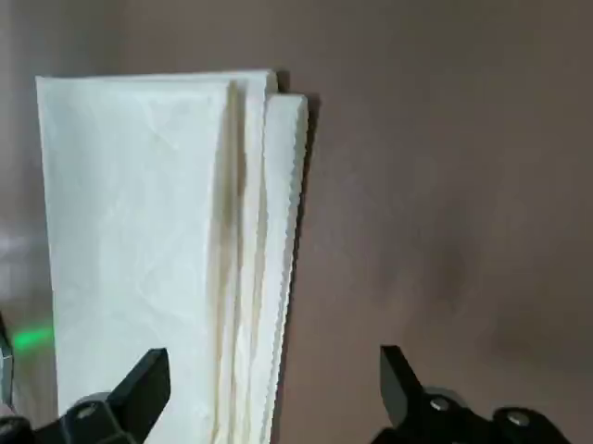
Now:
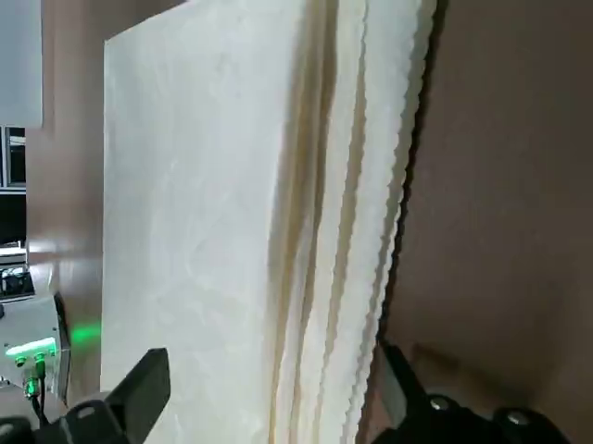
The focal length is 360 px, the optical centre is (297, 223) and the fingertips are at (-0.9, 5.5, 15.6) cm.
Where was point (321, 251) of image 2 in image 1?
[244, 286]
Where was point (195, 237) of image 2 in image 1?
[143, 266]
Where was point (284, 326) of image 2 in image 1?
[221, 337]
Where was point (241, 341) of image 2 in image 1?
[189, 348]
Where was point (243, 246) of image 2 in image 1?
[185, 278]
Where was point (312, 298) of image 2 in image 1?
[239, 317]
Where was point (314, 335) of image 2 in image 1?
[242, 344]
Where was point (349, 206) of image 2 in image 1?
[260, 259]
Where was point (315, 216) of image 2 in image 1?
[238, 262]
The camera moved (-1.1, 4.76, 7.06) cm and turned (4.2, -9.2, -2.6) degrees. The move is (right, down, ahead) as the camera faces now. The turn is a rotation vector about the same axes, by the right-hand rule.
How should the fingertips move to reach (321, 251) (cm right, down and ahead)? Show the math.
In image 1: (244, 286)
Lens distortion: small
Corrected for the turn = (244, 286) rotated by (-4.2, 9.2, 2.6) degrees = (298, 312)
Parallax in y = 312 − 251 = 61 px
Pixels from centre = 312 − 223 = 89 px
Depth = (focal length × move down − pixels from centre × move ahead) / parallax = (360 × 4.76 − 89 × 7.06) / 61 = (1713.6 − 628.34) / 61 = 1085.26 / 61 = 17.8 cm
Right of the camera = (x − centre x) × depth / focal length = (321 − 297) × 17.8 / 360 = 1.2 cm
Down from the camera = (y − centre y) × depth / focal length = (251 − 223) × 17.8 / 360 = 1.4 cm
Offset = (right, down, depth) − fingertips = (1.2, 1.4, 17.8) − (-0.9, 5.5, 15.6) = (2.1, -4.1, 2.2) cm
Between the fingers? no
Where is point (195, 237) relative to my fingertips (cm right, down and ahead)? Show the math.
In image 1: (143, 266)
Lens distortion: small
Corrected for the turn = (143, 266) rotated by (-4.2, 9.2, 2.6) degrees = (204, 285)
Parallax in y = 285 − 237 = 48 px
Pixels from centre = 285 − 223 = 62 px
Depth = (focal length × move down − pixels from centre × move ahead) / parallax = (360 × 4.76 − 62 × 7.06) / 48 = (1713.6 − 437.72) / 48 = 1275.88 / 48 = 26.6 cm
Right of the camera = (x − centre x) × depth / focal length = (195 − 297) × 26.6 / 360 = -7.5 cm
Down from the camera = (y − centre y) × depth / focal length = (237 − 223) × 26.6 / 360 = 1.0 cm
Offset = (right, down, depth) − fingertips = (-7.5, 1.0, 26.6) − (-0.9, 5.5, 15.6) = (-6.6, -4.5, 11.0) cm
Between the fingers? no
